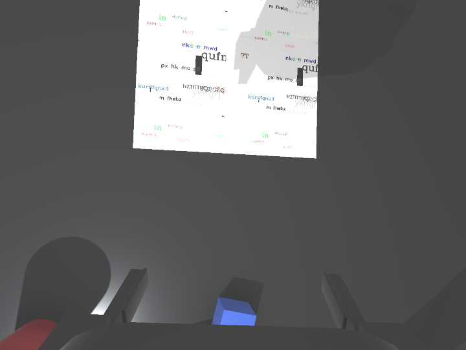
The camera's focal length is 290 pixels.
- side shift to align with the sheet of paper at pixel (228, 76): left: 1 cm
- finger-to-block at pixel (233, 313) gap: 17 cm
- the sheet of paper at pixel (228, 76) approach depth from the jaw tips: 23 cm
